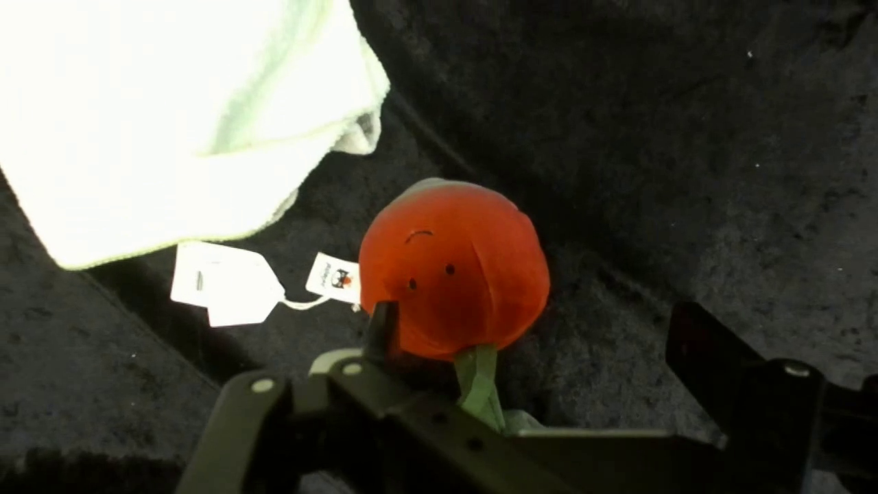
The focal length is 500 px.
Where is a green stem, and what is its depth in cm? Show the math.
Location: (479, 383)
Opposite edges: (460, 391), (496, 387)
Apparent size = sqrt((496 - 460)^2 + (391 - 387)^2) = 36 px
True size ≈ 1.4 cm
Depth = focal length * true size / apparent size = 500 * 1.4 / 36 = 19.4 cm
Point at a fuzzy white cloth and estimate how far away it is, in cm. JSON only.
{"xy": [150, 131], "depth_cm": 17.8}
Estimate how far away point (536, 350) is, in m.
0.270
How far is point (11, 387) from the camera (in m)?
0.261
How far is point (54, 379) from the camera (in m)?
0.260
